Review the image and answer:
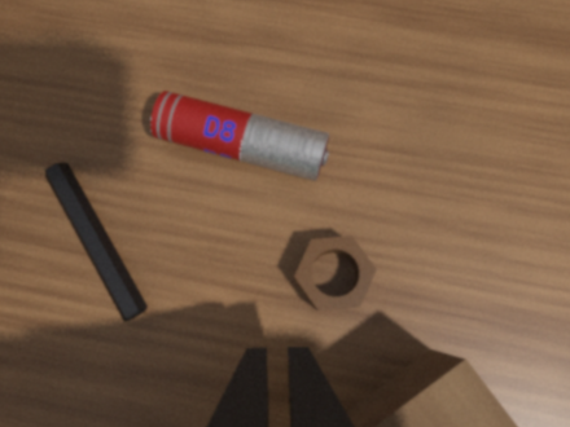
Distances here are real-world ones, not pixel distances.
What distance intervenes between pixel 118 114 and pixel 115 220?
3.4 centimetres

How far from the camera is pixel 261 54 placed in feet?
0.529

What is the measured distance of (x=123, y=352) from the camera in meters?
0.145

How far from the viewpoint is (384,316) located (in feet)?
0.478

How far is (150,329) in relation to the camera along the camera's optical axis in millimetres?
146

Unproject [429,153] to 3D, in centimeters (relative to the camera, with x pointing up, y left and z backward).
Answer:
(1.8, -4.3, -15.4)

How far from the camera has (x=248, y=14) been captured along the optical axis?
0.164 metres

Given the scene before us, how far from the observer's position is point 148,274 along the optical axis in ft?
0.489

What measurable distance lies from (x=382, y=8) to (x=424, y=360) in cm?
10.7

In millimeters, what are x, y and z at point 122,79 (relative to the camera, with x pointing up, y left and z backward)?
(42, 52, -161)

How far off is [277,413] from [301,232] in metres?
0.051

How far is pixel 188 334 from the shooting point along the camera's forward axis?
0.146 meters

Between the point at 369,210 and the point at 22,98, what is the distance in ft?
0.376

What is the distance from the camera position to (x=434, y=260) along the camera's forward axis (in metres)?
0.148
